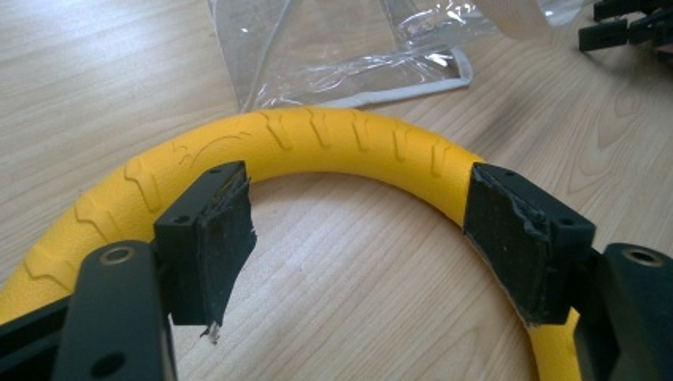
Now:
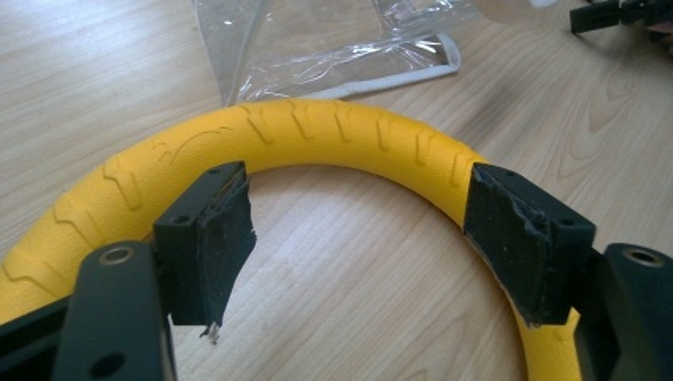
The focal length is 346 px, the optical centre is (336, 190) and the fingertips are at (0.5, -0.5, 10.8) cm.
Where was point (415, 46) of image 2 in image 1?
[427, 59]
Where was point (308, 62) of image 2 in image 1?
[324, 71]
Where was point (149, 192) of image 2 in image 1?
[169, 195]
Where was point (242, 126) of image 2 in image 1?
[261, 132]
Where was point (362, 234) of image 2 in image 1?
[375, 243]
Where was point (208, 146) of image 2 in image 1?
[227, 151]
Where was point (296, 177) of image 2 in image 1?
[310, 184]
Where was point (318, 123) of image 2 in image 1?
[335, 131]
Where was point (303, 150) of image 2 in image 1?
[320, 157]
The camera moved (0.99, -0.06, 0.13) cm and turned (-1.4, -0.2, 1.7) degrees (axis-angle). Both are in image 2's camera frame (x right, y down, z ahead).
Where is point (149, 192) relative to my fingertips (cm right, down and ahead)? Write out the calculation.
Match in image 1: (169, 195)
Lens distortion: small
Corrected for the turn = (169, 195) rotated by (1.4, 0.2, -1.7) degrees = (171, 191)
Disparity in x = 171 - 149 = 22 px
Pixels from centre = 171 - 336 = -165 px
Depth = (focal length * move right - pixels from centre * move ahead) / disparity = (346 * 0.99 - (-165) * 0.13) / 22 = (342.54 - (-21.45)) / 22 = 363.99 / 22 = 16.5 cm
Right of the camera = (x - centre x) * depth / focal length = (149 - 336) * 16.5 / 346 = -8.9 cm
Down from the camera = (y - centre y) * depth / focal length = (192 - 190) * 16.5 / 346 = 0.1 cm
Offset = (right, down, depth) - fingertips = (-8.9, 0.1, 16.5) - (0.5, -0.5, 10.8) = (-9.4, 0.6, 5.7) cm
Between the fingers? no
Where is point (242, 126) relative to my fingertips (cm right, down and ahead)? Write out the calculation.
Match in image 1: (261, 132)
Lens distortion: small
Corrected for the turn = (261, 132) rotated by (1.4, 0.2, -1.7) degrees = (260, 126)
Disparity in x = 260 - 242 = 18 px
Pixels from centre = 260 - 336 = -76 px
Depth = (focal length * move right - pixels from centre * move ahead) / disparity = (346 * 0.99 - (-76) * 0.13) / 18 = (342.54 - (-9.88)) / 18 = 352.42 / 18 = 19.6 cm
Right of the camera = (x - centre x) * depth / focal length = (242 - 336) * 19.6 / 346 = -5.3 cm
Down from the camera = (y - centre y) * depth / focal length = (126 - 190) * 19.6 / 346 = -3.6 cm
Offset = (right, down, depth) - fingertips = (-5.3, -3.6, 19.6) - (0.5, -0.5, 10.8) = (-5.8, -3.1, 8.8) cm
Between the fingers? no
